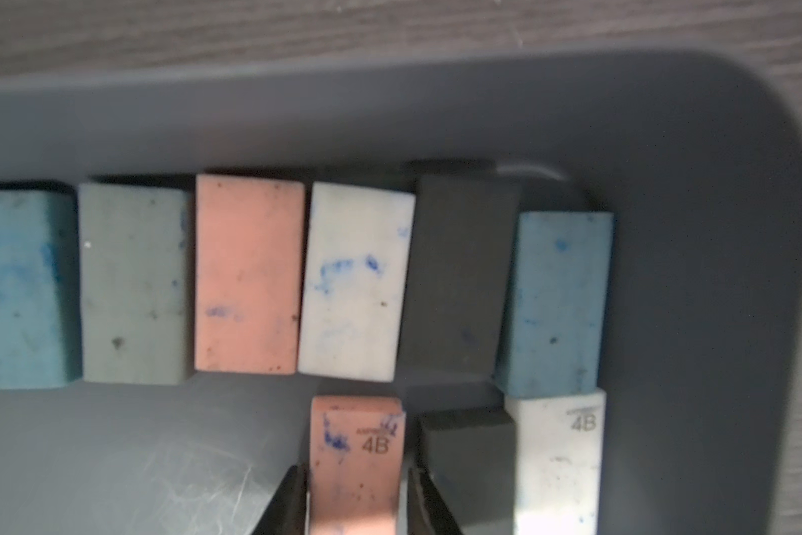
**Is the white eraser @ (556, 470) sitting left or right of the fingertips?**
right

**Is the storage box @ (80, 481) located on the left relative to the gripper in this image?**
yep

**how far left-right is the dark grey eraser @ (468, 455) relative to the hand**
right 2.7 cm

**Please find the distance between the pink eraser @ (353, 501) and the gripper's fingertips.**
1.2 cm

